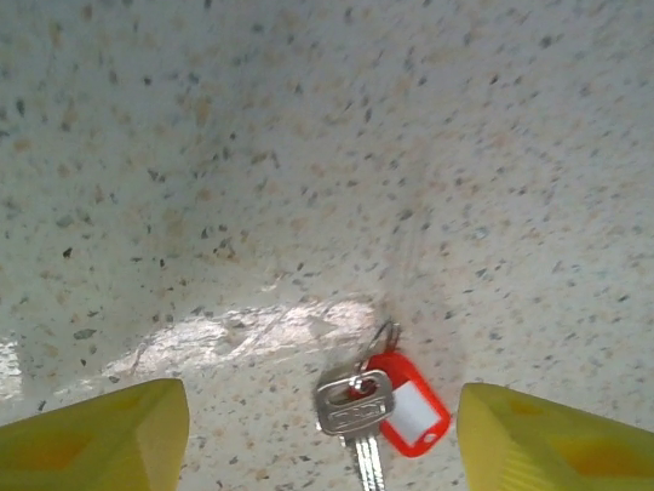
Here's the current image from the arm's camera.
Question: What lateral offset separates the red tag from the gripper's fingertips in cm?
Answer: 3.2 centimeters to the right.

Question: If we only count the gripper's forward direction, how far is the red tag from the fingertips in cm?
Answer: 4.4 centimeters.

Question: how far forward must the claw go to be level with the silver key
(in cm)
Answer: 3.4 centimeters.

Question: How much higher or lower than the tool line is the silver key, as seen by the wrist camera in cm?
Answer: 4.2 centimeters down.

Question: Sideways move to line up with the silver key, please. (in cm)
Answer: 0.8 centimeters to the right.

